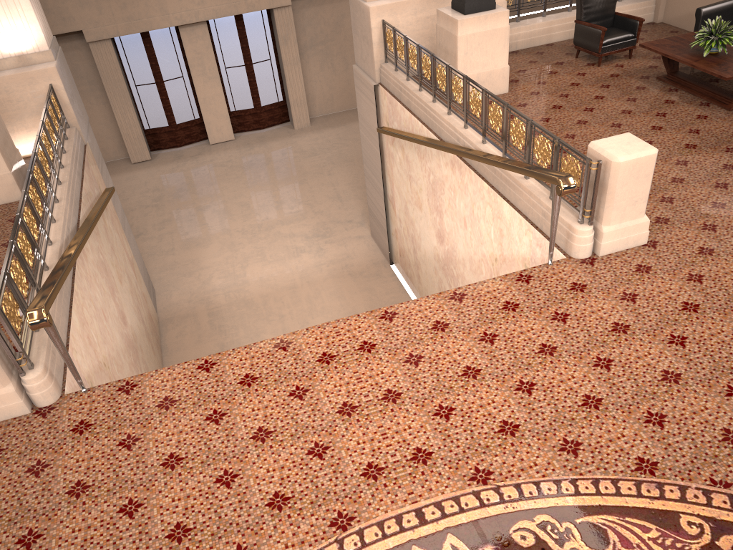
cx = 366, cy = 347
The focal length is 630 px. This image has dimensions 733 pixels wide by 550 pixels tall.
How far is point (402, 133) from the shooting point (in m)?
7.79

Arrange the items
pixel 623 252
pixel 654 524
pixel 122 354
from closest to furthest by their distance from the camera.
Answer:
pixel 654 524 → pixel 623 252 → pixel 122 354

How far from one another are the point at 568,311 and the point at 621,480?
1519 mm

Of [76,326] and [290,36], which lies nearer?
[76,326]

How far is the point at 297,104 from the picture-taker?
15.3m

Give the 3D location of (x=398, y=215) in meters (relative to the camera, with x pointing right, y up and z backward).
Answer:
(0.49, 2.01, -9.64)

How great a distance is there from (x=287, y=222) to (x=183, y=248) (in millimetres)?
2013

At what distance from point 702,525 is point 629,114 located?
17.8 feet

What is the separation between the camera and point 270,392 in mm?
4288

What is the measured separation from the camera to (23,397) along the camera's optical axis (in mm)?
4323

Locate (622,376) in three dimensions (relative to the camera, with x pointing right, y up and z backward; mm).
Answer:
(1651, -186, -4069)

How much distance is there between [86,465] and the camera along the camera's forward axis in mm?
3949

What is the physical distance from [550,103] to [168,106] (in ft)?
34.0

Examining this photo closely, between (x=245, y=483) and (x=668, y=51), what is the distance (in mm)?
6942

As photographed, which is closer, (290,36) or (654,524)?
(654,524)

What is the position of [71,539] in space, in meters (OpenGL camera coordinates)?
(-1.65, -1.08, -3.54)

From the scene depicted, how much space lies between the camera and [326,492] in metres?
3.61

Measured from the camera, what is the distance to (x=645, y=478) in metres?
3.48

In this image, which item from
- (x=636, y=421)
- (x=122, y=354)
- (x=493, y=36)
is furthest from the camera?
(x=493, y=36)

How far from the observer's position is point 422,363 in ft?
14.3

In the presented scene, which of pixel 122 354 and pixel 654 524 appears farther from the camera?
pixel 122 354

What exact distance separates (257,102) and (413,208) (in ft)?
27.6

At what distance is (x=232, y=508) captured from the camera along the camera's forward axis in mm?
3591
